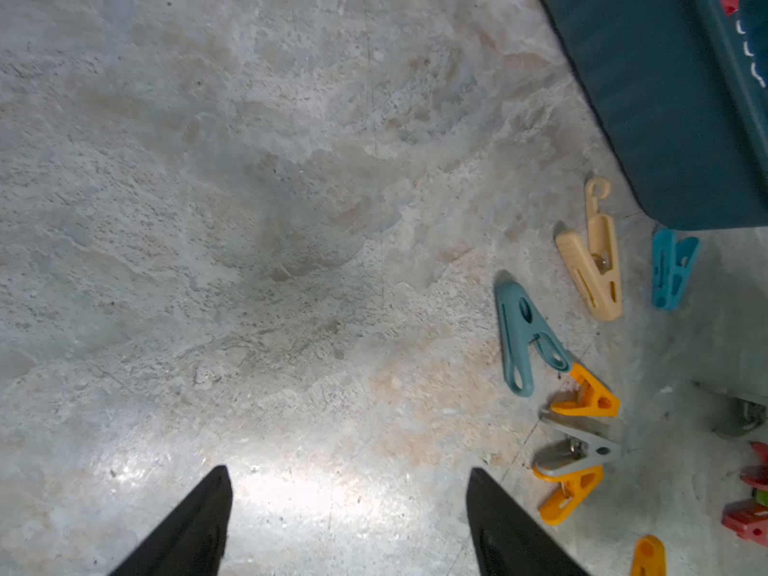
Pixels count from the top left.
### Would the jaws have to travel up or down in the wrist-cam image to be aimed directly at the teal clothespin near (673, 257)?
Up.

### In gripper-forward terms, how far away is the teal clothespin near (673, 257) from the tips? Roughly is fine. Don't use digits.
Thirteen centimetres.

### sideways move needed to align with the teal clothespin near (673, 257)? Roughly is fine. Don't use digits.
Right twenty-one centimetres.

